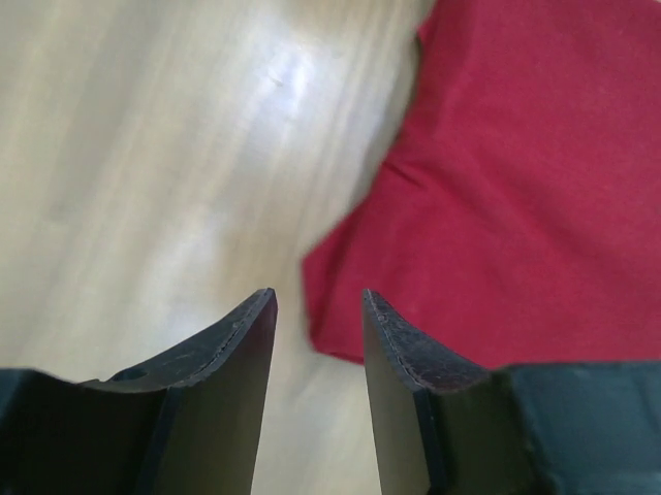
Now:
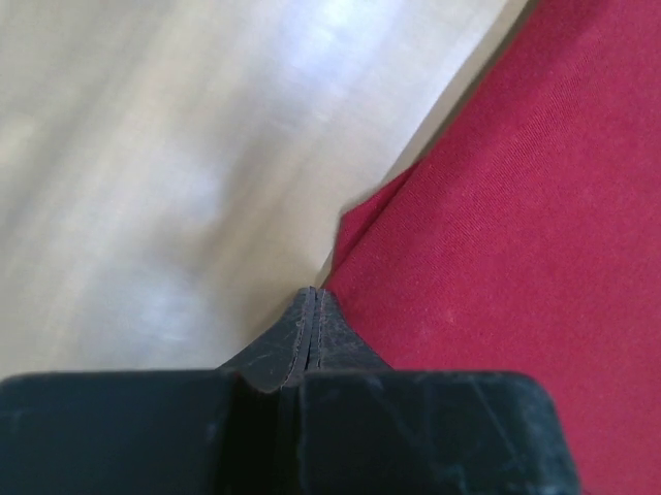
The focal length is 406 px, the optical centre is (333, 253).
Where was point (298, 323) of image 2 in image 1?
on the gripper
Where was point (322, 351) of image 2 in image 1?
on the gripper
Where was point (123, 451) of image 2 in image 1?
on the gripper
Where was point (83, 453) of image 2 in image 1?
on the gripper
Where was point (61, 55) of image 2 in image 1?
out of view
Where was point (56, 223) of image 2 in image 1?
out of view
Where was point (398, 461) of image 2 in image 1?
on the gripper
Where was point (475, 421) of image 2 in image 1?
on the gripper
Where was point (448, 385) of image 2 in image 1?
on the gripper
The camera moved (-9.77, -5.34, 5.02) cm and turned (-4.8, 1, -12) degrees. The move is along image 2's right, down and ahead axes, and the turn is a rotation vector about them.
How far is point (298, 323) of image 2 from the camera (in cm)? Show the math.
Same point in image 1: it moves with the camera, so can't triangulate
Estimated depth ≈ 10.6 cm
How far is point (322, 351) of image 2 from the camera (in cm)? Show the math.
Same point in image 1: it moves with the camera, so can't triangulate
Estimated depth ≈ 8.7 cm
